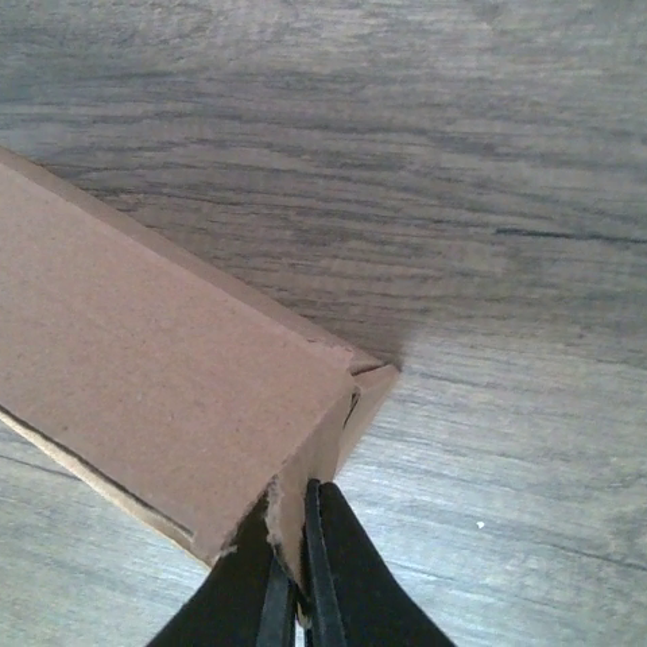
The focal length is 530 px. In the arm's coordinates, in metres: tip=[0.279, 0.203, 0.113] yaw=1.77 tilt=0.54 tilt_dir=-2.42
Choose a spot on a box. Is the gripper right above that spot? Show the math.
Box: at (192, 398)
Where the gripper would land: (377, 425)
Offset right in the image: about -0.016 m
Offset up in the image: about 0.022 m
Image right, in the arm's axes = (cos(yaw), sin(yaw)) = (cos(1.77), sin(1.77)) = (-0.198, 0.980)
Image up, in the arm's axes = (-sin(yaw), cos(yaw)) = (-0.980, -0.198)
Move = offset right * image right + offset up * image up = -0.016 * (-0.198, 0.980) + 0.022 * (-0.980, -0.198) = (-0.018, -0.020) m
New position = tip + move = (0.279, 0.203) + (-0.018, -0.020) = (0.261, 0.183) m
Distance to move = sqrt((-0.018)^2 + (-0.020)^2) = 0.027 m
Lined up (within 0.02 m)? 0.027 >= 0.02, so no
